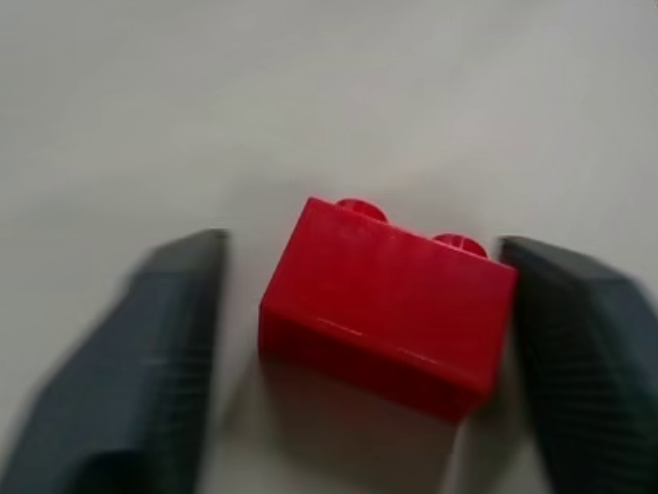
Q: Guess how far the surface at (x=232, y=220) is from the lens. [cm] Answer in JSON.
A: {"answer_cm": 10.8}
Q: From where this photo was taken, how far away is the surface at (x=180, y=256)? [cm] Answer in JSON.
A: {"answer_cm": 9.0}
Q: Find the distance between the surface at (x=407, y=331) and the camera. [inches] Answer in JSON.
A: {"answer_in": 3.4}
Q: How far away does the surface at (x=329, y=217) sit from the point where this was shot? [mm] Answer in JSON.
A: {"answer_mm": 95}
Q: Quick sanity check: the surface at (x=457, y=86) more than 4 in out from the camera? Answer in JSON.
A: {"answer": true}
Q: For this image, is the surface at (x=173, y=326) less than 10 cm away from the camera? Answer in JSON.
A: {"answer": true}
